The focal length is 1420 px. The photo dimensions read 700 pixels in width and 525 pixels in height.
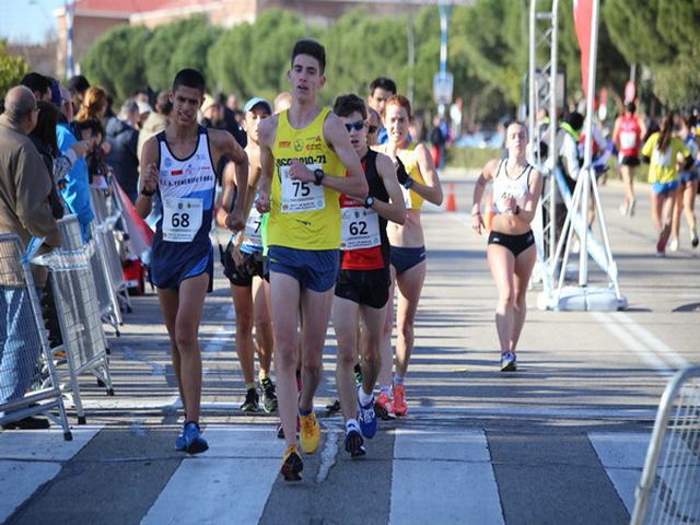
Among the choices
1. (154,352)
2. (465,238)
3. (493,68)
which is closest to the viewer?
(154,352)

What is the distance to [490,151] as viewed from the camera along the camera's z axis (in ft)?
196

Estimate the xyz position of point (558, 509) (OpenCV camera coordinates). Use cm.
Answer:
(98, 116, 666)

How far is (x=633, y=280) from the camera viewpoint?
17.5 meters

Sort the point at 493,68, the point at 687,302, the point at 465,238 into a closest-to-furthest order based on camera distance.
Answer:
the point at 687,302, the point at 465,238, the point at 493,68

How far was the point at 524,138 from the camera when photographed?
36.0 ft

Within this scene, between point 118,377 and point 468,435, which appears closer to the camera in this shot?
point 468,435

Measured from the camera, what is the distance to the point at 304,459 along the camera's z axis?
25.0ft

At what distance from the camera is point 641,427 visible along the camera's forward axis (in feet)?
27.9

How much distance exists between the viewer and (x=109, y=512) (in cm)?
655

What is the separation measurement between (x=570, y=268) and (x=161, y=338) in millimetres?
6420

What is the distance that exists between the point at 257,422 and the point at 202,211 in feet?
4.98

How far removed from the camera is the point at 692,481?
5672 mm

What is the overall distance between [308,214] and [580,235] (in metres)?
7.96

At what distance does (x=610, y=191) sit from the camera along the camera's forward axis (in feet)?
132

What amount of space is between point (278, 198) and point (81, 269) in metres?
2.50

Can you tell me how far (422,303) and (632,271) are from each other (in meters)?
4.38

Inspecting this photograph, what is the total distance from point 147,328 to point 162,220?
537cm

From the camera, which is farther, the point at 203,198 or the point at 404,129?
the point at 404,129

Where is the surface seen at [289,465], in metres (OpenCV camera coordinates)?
(-0.30, 1.00, 7.02)

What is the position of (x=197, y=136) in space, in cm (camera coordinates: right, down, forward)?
(-84, -70, 784)

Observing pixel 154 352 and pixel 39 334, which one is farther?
pixel 154 352

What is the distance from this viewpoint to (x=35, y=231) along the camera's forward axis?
8.44 metres
